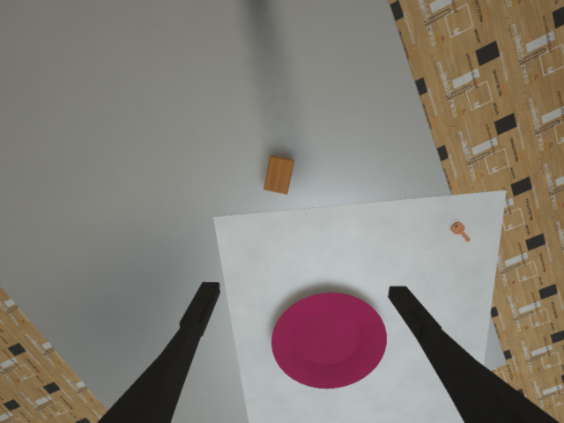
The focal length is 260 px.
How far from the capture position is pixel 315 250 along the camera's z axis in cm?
42.3

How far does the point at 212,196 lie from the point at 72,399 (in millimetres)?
1613

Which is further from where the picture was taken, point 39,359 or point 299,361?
point 39,359

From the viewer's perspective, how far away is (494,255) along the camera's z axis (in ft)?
1.39

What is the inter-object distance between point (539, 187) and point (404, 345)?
995 millimetres

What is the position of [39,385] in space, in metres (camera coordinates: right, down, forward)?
(-1.188, 0.852, 1.280)

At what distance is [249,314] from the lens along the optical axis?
455mm

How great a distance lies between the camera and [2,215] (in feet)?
1.35

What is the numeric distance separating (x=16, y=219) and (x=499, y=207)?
755mm

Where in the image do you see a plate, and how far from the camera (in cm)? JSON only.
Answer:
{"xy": [329, 340], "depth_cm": 46.4}

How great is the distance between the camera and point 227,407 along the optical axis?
513 millimetres

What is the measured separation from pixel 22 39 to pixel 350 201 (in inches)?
19.72

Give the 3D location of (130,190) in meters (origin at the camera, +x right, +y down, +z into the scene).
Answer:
(-0.231, -0.032, 0.400)

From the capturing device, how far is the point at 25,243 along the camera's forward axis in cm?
42.5

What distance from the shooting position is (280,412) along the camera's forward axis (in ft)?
1.69

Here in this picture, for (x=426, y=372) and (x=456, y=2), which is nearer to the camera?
(x=426, y=372)

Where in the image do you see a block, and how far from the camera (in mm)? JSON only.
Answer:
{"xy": [278, 174], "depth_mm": 373}

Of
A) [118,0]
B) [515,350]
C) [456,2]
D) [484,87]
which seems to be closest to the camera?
[118,0]

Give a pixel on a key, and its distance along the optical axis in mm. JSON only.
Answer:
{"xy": [459, 230], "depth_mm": 409}

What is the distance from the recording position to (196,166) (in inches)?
15.36
